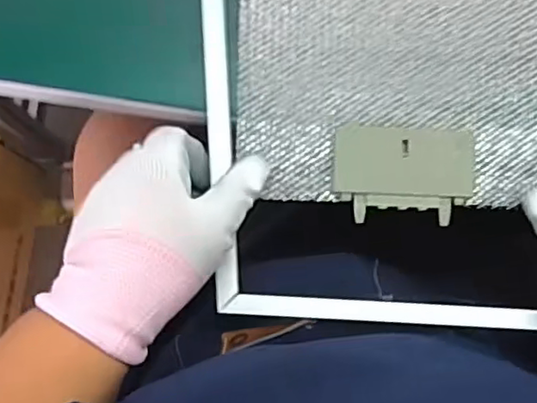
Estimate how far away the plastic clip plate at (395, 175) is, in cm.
37.3
